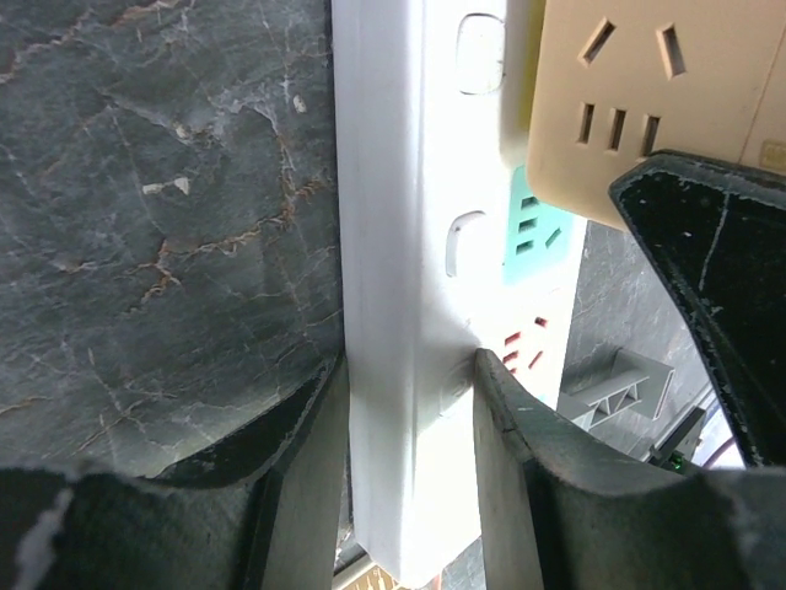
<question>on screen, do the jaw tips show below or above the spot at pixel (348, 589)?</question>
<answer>The jaw tips appear above the spot at pixel (348, 589) in the picture.</answer>
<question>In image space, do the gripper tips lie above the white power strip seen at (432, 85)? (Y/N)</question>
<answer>N.</answer>
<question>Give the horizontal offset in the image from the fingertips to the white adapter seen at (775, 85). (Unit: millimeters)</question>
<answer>Approximately 56 mm right.</answer>
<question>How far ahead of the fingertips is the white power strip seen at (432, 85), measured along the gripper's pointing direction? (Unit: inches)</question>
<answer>0.7 in.</answer>
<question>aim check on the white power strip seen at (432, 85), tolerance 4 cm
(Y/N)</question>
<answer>N</answer>
